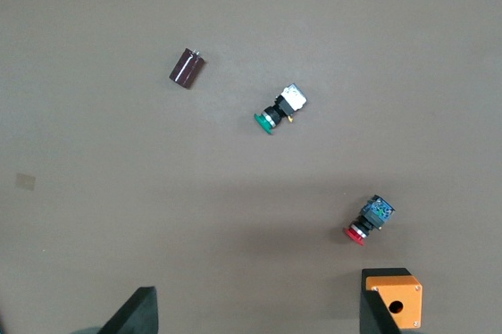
Operator: Estimate the left/right move needed to align the gripper with the maroon capacitor. Roughly is fine. Tell me briefly.
Robot: Approximately 13 centimeters to the left.
Operator: Report the distance the maroon capacitor lies ahead of the fingertips along the gripper's heading. Roughly is fine. Tell me briefly.
Robot: 36 centimeters along the approach axis.
